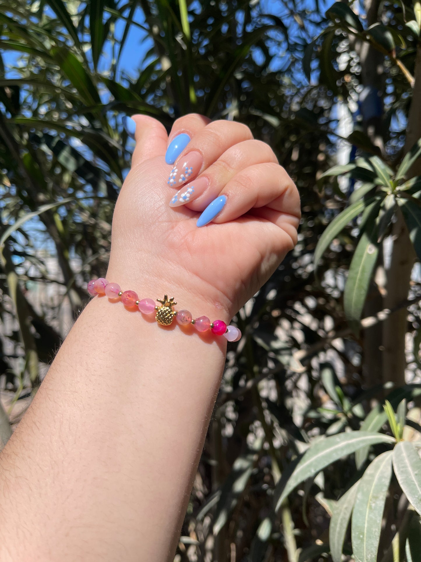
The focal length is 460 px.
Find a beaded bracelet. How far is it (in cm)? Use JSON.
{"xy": [163, 309], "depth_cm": 19.3}
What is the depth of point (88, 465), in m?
0.159
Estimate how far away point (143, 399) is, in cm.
17.6
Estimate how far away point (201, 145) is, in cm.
20.7
